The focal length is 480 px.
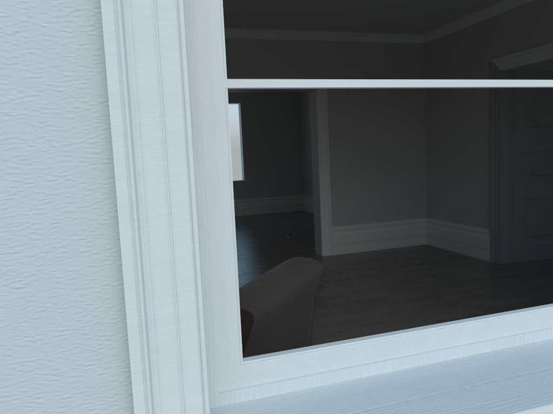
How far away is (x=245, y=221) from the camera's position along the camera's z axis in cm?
955

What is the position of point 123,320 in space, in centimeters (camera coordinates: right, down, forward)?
(-26, 20, 82)

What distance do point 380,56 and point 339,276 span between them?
2897mm

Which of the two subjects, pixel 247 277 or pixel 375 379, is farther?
pixel 247 277

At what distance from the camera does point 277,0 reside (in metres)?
4.47

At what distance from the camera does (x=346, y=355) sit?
112 centimetres

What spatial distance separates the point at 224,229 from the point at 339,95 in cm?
520

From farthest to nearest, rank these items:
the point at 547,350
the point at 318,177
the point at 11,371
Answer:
the point at 318,177, the point at 547,350, the point at 11,371

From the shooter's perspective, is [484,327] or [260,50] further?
[260,50]

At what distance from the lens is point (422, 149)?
20.9 feet

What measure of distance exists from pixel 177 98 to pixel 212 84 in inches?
7.0

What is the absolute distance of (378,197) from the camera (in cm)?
622

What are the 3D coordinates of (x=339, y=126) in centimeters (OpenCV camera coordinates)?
(79, -96, 597)

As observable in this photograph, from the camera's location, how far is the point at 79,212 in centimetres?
79

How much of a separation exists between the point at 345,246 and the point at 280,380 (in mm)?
5094

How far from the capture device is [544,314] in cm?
129

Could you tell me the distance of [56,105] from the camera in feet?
2.50

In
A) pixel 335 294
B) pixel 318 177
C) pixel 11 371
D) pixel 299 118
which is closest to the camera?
pixel 11 371

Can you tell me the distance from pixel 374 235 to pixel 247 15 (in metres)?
3.10

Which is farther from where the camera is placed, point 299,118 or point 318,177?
point 299,118

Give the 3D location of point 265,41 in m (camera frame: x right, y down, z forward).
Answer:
(-0.13, -1.90, 5.59)

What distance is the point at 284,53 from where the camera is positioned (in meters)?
5.68

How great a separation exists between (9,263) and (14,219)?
0.07 metres
